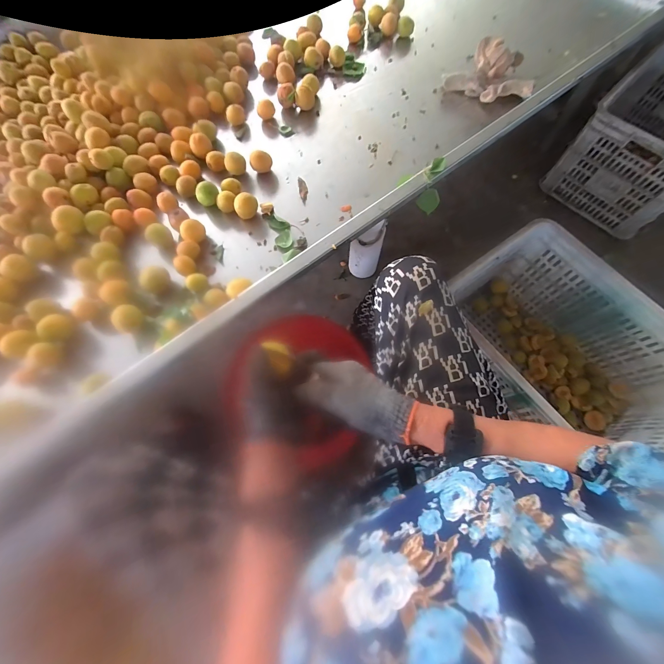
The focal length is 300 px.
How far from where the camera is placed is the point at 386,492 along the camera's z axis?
0.344 m

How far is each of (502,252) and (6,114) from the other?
1.110 metres

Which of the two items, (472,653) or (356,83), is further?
(356,83)

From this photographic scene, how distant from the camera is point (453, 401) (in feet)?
1.292

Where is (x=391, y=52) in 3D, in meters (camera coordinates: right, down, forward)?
(0.150, -0.707, 0.762)

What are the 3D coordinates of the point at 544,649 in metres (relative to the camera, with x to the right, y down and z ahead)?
(0.106, 0.158, 0.150)

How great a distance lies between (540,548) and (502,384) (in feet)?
1.531

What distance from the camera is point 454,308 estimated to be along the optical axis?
42.9 cm

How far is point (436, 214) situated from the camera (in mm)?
944

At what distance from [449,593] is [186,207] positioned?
2.272 ft

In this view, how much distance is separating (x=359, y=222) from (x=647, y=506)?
446 millimetres

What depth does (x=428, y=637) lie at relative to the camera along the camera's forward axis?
0.583ft

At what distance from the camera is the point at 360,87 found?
0.692m

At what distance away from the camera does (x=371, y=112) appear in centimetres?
65.6

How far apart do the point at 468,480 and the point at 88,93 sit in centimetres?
94.3

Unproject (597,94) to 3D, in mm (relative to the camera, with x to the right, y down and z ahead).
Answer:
(817, -731, 927)

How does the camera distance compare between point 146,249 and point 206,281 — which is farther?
point 146,249

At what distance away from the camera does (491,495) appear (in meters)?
0.242

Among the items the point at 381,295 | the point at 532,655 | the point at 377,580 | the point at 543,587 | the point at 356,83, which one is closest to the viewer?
the point at 532,655

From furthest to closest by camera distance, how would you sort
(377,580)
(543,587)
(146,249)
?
(146,249)
(377,580)
(543,587)

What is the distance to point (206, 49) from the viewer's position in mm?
670

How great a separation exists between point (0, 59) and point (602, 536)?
4.159 ft

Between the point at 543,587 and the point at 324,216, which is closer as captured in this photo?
the point at 543,587
